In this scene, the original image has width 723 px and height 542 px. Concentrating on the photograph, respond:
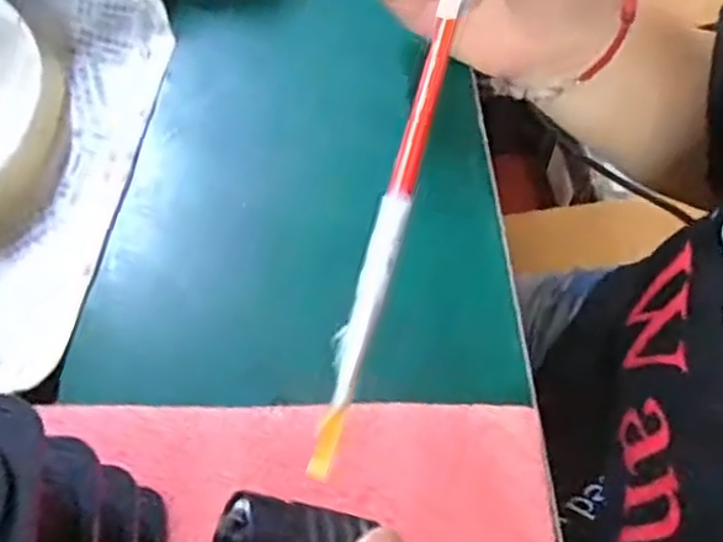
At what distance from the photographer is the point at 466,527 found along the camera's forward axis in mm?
222

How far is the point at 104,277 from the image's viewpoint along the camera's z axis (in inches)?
10.21

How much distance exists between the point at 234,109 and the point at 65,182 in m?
0.075

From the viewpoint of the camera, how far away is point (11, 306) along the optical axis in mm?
253

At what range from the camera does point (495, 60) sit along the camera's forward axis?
0.295 m

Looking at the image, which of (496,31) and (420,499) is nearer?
(420,499)

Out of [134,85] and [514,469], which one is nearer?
[514,469]

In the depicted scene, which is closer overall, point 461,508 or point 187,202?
point 461,508

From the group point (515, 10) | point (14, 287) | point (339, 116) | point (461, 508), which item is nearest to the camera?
point (461, 508)

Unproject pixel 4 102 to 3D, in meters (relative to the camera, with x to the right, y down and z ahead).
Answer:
(-0.134, -0.063, 0.276)

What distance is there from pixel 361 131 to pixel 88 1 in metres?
0.127

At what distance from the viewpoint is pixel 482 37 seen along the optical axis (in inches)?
11.34

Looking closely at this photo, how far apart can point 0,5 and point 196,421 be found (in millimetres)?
187

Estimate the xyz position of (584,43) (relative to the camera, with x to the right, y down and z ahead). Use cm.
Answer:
(8.8, -8.9, 29.9)

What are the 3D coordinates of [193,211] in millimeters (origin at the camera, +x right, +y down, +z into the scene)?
(-65, -23, 285)

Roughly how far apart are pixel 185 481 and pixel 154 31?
0.186m

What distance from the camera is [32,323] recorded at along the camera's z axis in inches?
9.80

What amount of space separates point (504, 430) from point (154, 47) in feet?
0.670

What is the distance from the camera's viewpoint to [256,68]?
1.036 feet

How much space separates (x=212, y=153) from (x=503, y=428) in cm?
15.6

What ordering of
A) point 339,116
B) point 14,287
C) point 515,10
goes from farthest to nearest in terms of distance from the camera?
point 339,116 > point 515,10 > point 14,287

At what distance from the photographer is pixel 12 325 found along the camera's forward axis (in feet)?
0.818

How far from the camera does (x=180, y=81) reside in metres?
0.300
